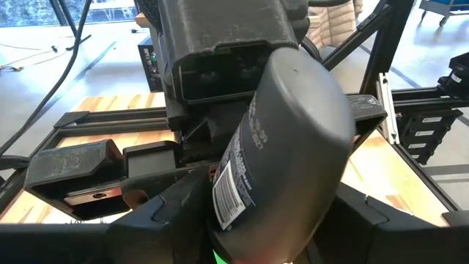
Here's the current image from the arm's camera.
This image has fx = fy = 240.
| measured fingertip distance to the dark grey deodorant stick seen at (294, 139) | 56 mm. |
